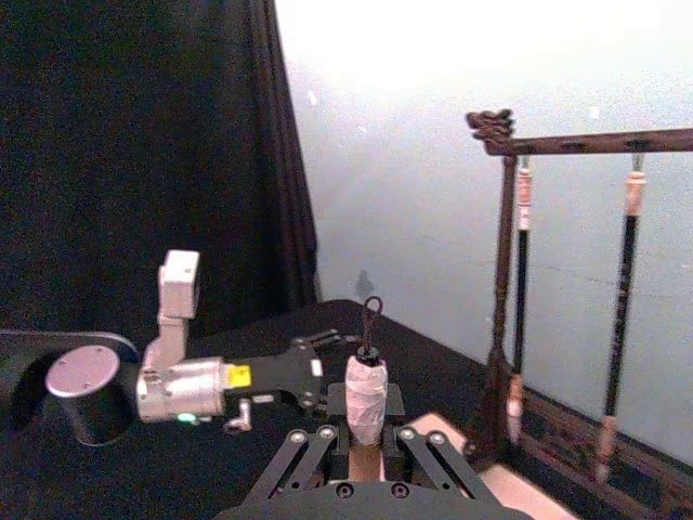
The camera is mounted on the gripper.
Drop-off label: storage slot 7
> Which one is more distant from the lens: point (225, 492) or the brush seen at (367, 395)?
Point (225, 492)
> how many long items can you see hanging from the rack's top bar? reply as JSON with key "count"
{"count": 2}
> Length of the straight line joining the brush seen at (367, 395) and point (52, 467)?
59.6 centimetres
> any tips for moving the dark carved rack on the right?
Keep it upright and move it slowly so whatever hangs from it doesn't swing or fall.
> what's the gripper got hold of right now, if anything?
It's holding an upright brush-like handle with a white wrapped section and a dark cord loop on top.
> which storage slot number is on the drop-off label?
The label says storage slot 7.
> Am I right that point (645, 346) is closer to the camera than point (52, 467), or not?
Yes
